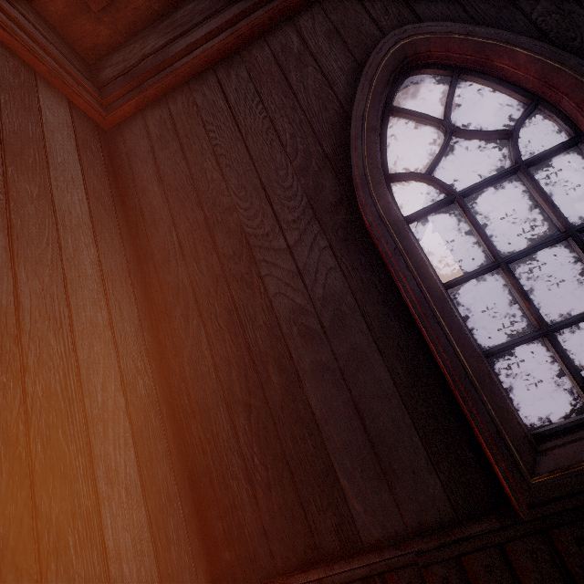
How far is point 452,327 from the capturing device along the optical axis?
1.23 metres

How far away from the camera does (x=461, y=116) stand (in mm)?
3801

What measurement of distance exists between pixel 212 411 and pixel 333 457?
2.09 ft

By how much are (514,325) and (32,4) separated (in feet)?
25.2

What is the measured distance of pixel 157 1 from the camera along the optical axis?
2.07 m

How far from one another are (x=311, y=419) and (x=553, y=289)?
191 inches

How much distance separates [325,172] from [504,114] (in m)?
3.69

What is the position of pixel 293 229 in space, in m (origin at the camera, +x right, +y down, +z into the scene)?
(0.01, -0.34, 1.59)

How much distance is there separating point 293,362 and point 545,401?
8.33 m

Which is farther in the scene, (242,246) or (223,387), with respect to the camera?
(242,246)

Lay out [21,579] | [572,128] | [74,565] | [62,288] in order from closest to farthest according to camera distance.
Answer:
[21,579]
[74,565]
[62,288]
[572,128]

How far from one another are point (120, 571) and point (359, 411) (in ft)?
3.38

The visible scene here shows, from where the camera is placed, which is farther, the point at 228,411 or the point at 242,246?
the point at 242,246

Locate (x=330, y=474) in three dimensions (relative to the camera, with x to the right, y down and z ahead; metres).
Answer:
(0.17, 0.80, 1.29)

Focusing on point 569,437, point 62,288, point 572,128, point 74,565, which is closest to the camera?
point 74,565

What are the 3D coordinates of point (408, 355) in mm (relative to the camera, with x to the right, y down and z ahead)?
(523, 285, 1312)

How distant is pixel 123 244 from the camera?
177 cm

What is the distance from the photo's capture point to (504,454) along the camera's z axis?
1.08 m

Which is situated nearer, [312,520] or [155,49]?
[312,520]

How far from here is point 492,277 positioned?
5.86 meters

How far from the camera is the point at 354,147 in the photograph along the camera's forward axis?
151 centimetres

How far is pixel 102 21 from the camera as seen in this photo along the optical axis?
6.75 feet

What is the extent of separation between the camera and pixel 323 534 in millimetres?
1249
